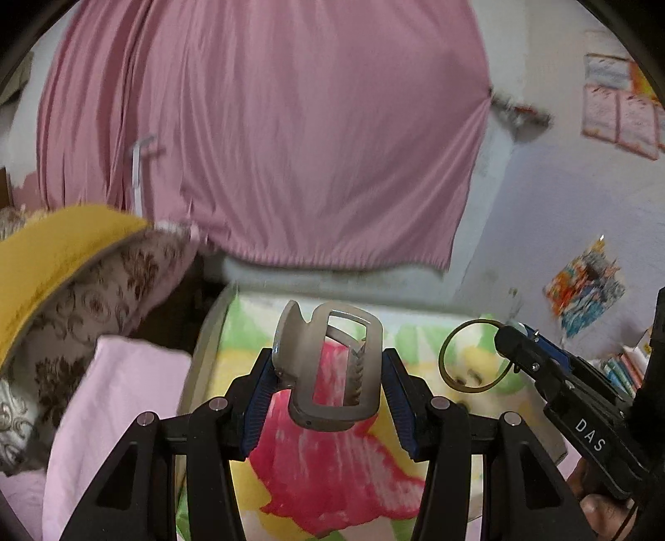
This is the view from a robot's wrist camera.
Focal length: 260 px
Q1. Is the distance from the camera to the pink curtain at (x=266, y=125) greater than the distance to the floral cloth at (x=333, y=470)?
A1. Yep

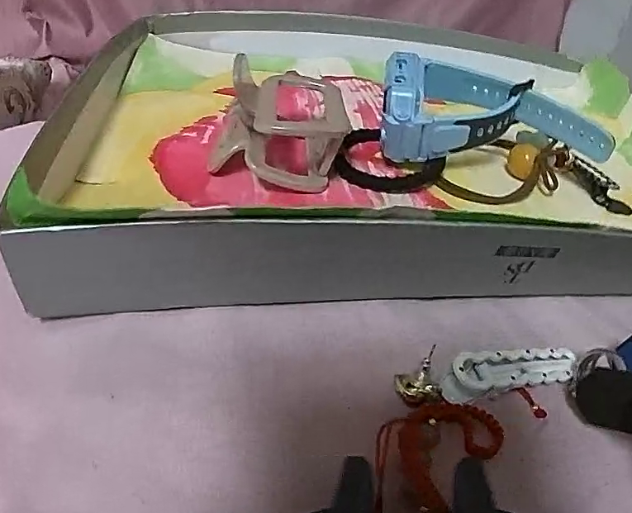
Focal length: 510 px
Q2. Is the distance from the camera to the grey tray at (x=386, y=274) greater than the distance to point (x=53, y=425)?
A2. Yep

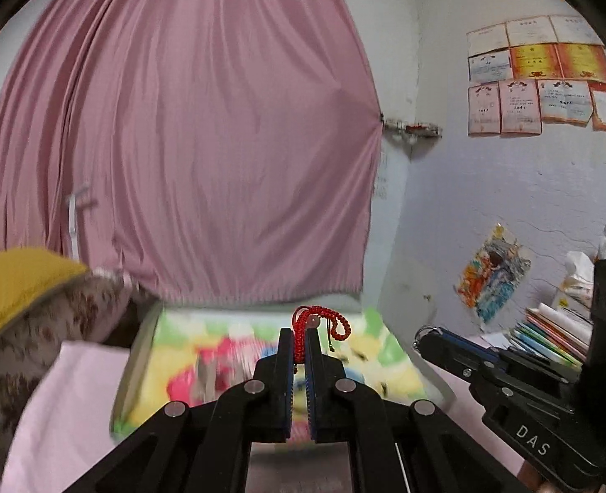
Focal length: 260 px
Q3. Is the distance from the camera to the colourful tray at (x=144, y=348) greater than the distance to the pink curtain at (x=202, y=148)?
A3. Nope

